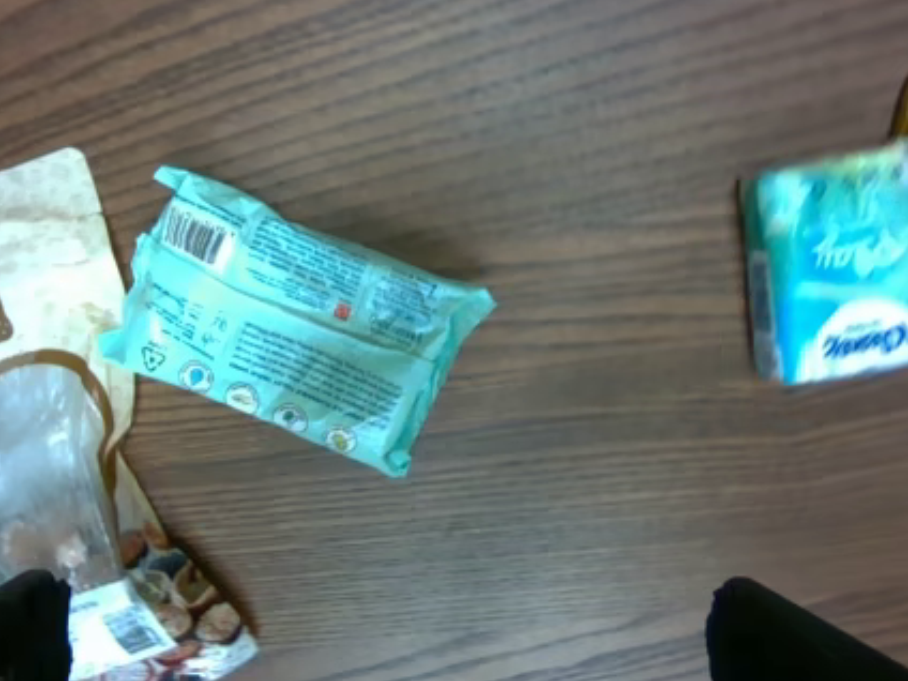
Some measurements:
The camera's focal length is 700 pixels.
the packet at (x=285, y=324) width	6.8cm
